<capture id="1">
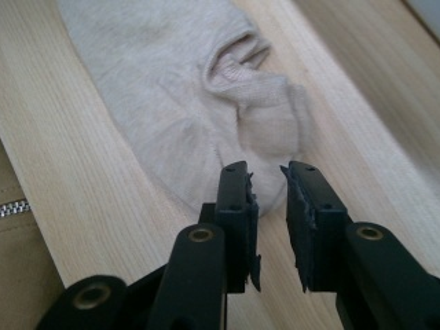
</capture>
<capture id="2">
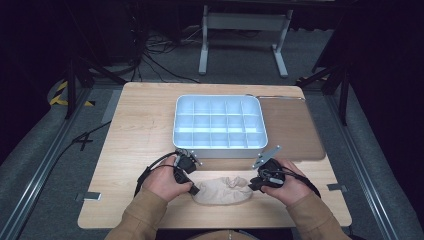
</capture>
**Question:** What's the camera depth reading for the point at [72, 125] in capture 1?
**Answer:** around 16.8 centimeters

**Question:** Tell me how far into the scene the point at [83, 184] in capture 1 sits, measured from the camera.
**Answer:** around 16.1 centimeters

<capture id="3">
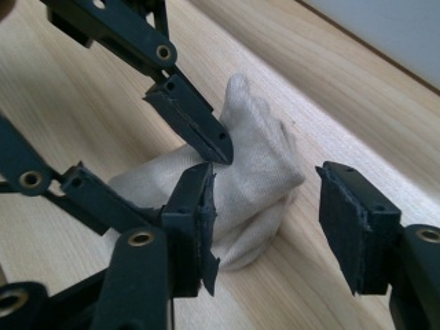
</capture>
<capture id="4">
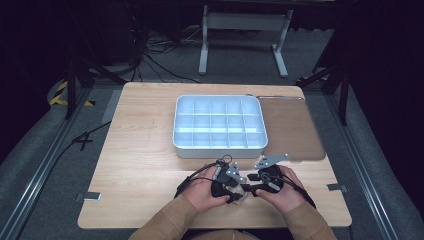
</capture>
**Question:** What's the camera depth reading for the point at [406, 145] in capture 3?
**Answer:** around 13.6 centimeters

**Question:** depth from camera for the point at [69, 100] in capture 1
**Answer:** around 17.1 centimeters

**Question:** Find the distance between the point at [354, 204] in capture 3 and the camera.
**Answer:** around 7.1 centimeters

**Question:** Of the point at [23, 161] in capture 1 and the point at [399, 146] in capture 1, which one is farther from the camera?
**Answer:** the point at [23, 161] in capture 1

